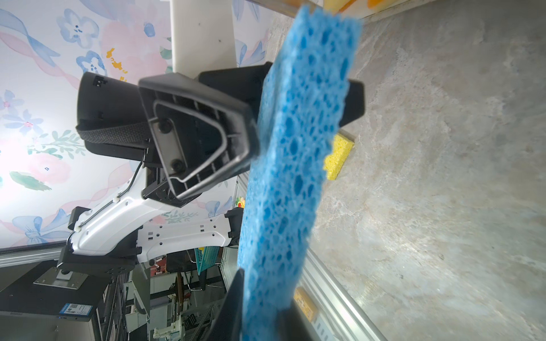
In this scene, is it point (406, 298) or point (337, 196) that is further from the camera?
point (337, 196)

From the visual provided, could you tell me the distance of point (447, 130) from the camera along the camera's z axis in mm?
227

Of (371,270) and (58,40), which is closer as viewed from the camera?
(371,270)

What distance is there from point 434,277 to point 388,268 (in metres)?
0.056

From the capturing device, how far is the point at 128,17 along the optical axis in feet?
1.580

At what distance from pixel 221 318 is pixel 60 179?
745 mm

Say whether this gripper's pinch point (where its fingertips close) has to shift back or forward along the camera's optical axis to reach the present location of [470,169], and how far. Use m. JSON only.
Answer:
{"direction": "forward", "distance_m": 0.116}

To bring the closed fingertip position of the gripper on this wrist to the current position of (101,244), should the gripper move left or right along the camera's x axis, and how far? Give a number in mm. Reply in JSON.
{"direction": "left", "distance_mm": 254}

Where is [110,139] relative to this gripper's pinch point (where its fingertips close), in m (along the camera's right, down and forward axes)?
(-0.131, -0.076, 0.077)

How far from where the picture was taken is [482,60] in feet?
0.666

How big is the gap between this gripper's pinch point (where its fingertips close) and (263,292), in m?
0.034

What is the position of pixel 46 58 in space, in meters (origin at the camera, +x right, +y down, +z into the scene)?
(-0.491, -0.246, 0.444)

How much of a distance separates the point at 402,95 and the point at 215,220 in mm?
425

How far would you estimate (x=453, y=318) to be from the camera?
0.222m

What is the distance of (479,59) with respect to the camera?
0.671ft

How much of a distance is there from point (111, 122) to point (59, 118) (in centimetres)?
51.8

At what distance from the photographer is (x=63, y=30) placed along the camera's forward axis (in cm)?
44.0

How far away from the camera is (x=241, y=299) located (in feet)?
0.242

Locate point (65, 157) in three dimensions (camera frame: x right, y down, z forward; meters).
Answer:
(-0.539, -0.037, 0.534)

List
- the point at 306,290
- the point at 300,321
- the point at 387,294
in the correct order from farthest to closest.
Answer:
the point at 306,290 > the point at 387,294 > the point at 300,321

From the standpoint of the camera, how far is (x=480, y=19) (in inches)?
8.02

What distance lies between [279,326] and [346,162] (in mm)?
329

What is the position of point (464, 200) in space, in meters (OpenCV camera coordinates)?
(0.231, 0.031, 0.214)

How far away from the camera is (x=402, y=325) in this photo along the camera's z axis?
26.8cm

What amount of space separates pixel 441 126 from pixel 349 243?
21.4 cm

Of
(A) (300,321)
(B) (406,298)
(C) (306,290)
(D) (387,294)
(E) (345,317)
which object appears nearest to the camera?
(A) (300,321)

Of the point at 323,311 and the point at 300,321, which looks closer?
the point at 300,321
